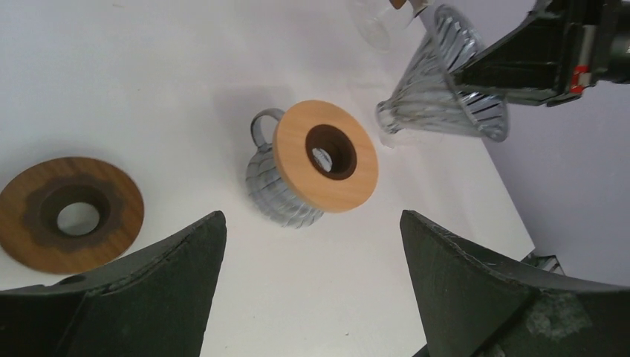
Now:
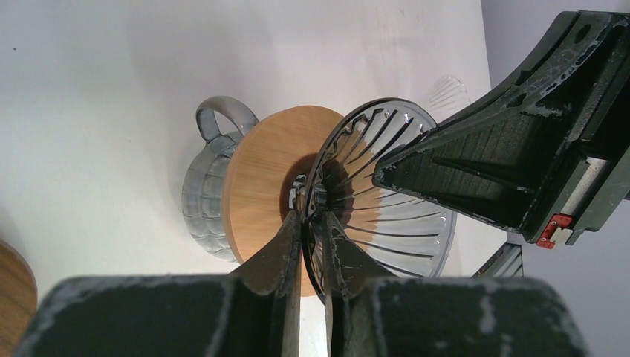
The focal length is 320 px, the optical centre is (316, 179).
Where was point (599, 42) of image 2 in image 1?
out of view
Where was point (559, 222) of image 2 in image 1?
moved
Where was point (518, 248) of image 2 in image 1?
[551, 257]
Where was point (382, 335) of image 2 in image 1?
on the gripper
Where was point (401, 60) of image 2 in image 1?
[379, 97]
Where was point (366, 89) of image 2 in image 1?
[354, 115]
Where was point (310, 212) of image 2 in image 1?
moved
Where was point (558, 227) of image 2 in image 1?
moved
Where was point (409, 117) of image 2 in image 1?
moved
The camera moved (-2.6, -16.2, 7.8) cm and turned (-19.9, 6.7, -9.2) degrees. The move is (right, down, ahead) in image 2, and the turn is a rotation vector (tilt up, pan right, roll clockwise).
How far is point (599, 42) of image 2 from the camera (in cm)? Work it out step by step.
Same point in image 1: out of view, so can't triangulate
Depth ~ 12.2 cm
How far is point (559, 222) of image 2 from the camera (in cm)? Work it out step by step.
Same point in image 1: it moved, so can't triangulate
Depth ~ 14.7 cm
